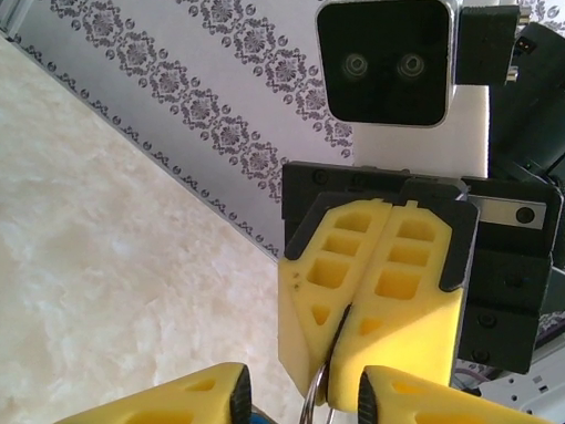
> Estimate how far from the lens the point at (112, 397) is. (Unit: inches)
13.7
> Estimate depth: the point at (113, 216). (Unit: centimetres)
49.5
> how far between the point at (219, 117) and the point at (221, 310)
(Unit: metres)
0.314
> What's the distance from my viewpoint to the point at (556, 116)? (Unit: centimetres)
19.5
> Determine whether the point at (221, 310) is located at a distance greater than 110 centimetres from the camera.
nope
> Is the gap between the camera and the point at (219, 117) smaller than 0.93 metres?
yep
